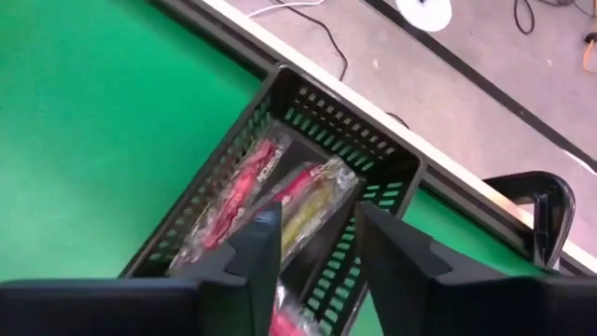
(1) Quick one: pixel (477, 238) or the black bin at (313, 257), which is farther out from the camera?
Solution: pixel (477, 238)
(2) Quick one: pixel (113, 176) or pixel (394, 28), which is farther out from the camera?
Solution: pixel (394, 28)
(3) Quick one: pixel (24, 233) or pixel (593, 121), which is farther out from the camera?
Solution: pixel (593, 121)
